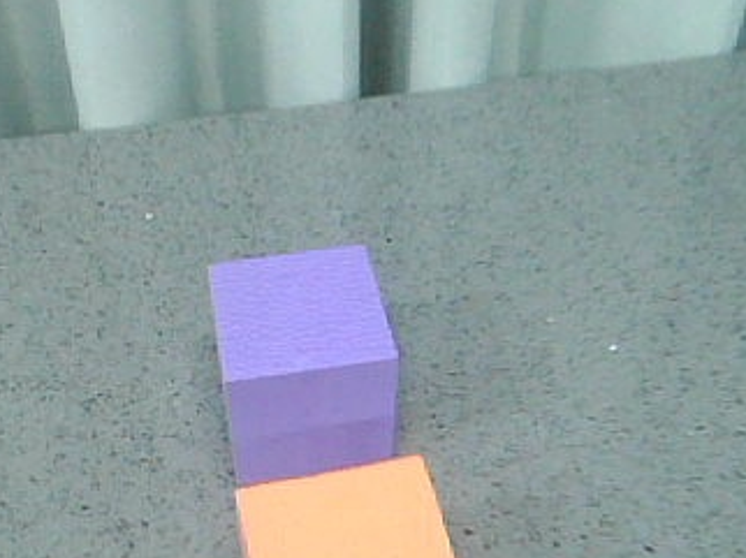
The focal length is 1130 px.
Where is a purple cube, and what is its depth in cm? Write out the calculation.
Pixel: (309, 357)
Edges: (224, 375), (396, 351)
Size in pixels = √((396 - 224)² + (375 - 351)²) = 174 px
Physical size ≈ 5.9 cm
Depth = focal length × physical size / size in pixels = 1130 × 5.9 / 174 = 38.3 cm
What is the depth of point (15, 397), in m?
0.455
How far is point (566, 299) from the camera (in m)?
0.492
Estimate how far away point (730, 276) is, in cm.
50.1
